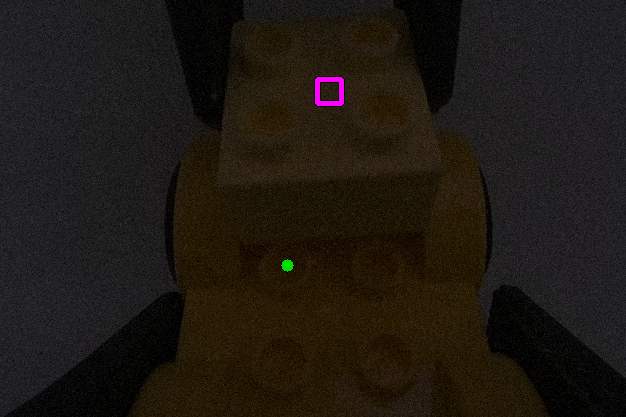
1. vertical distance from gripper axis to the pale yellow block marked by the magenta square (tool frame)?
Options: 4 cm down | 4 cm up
4 cm up
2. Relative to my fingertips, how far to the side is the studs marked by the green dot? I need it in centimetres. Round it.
1 cm left
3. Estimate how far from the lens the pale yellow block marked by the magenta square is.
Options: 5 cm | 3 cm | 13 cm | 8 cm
8 cm
